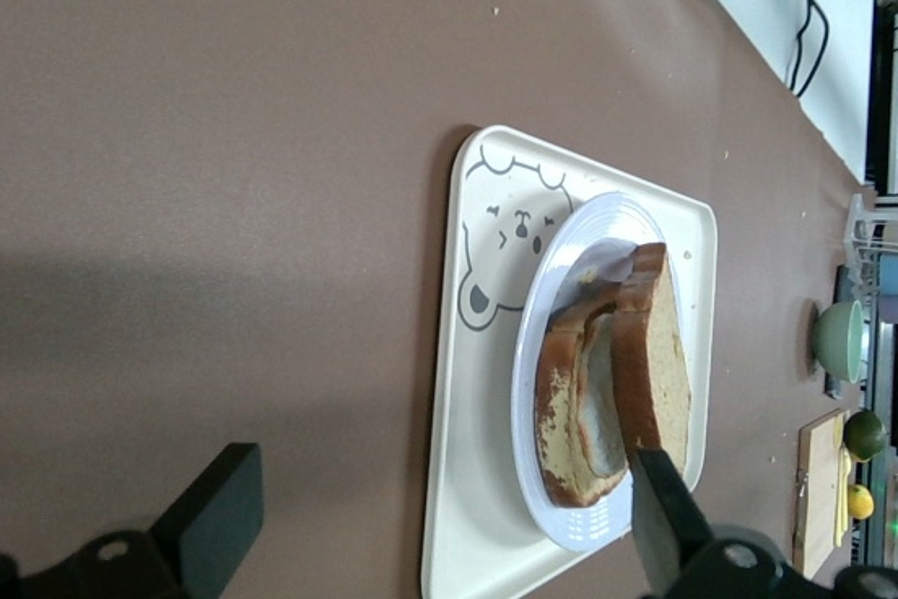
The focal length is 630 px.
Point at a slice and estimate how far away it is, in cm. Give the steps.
Pixel: (583, 461)
Edge pixels: (572, 307), (584, 507)
Span in pixels = sqrt((584 - 572)^2 + (507 - 307)^2) = 200 px
Physical span: about 11.1 cm
Distance from the camera = focal length * physical span / span in pixels = 630 * 11.1 / 200 = 35.0 cm
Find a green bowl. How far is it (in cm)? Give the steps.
Pixel: (838, 324)
Edge pixels: (838, 303), (838, 378)
Span in pixels = 378 - 303 = 75 px
Physical span: about 12.0 cm
Distance from the camera = focal length * physical span / span in pixels = 630 * 12.0 / 75 = 100.8 cm
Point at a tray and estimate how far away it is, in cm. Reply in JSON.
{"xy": [488, 555], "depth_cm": 35.8}
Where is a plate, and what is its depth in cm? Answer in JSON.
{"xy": [592, 246], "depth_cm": 38.9}
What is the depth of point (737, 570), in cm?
10.0
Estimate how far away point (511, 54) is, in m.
0.371
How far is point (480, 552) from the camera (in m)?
0.351
